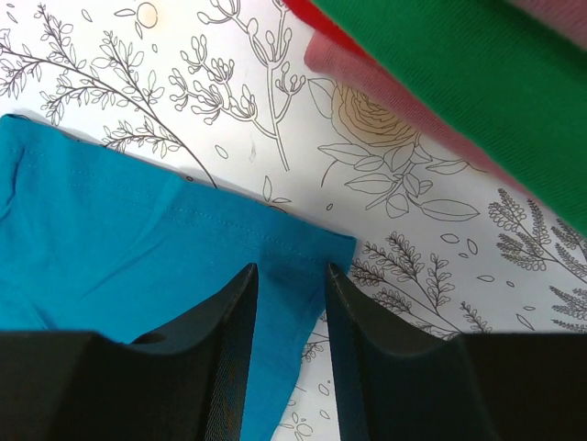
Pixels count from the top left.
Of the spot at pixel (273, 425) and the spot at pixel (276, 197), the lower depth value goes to the spot at pixel (276, 197).
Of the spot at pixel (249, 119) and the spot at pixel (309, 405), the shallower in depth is the spot at pixel (249, 119).
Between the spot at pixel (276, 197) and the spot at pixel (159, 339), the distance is 3.4 inches.
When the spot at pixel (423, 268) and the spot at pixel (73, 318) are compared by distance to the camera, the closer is the spot at pixel (423, 268).
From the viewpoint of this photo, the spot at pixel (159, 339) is 2.8 inches away.
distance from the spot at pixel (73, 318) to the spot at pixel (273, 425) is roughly 4.8 inches
